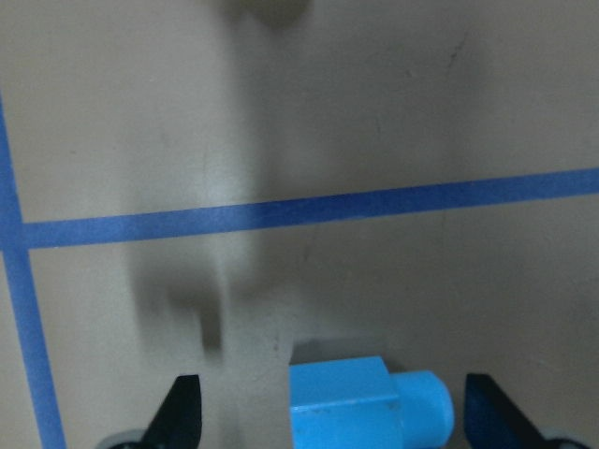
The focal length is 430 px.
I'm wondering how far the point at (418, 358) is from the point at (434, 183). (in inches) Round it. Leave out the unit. 3
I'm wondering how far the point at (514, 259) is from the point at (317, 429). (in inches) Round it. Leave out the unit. 4
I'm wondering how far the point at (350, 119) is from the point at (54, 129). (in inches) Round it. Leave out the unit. 4
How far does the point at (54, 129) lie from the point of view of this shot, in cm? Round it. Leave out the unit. 16
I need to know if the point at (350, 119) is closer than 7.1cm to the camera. nope
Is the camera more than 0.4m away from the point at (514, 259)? nope
